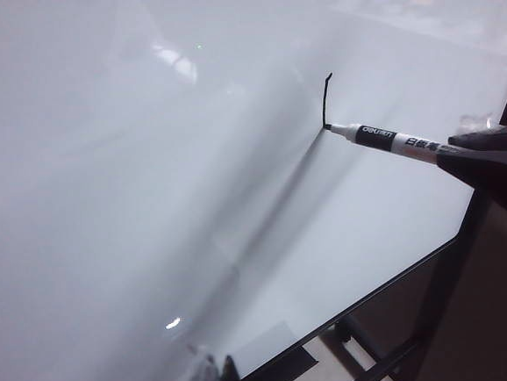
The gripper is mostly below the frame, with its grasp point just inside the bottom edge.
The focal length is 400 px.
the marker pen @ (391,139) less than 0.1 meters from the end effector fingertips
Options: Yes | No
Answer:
No
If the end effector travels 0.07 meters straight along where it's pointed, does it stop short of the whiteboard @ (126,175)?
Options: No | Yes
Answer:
Yes
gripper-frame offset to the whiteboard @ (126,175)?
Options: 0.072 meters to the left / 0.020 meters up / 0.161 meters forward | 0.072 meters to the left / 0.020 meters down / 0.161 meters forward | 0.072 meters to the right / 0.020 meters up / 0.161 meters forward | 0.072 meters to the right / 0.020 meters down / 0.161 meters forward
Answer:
0.072 meters to the left / 0.020 meters down / 0.161 meters forward
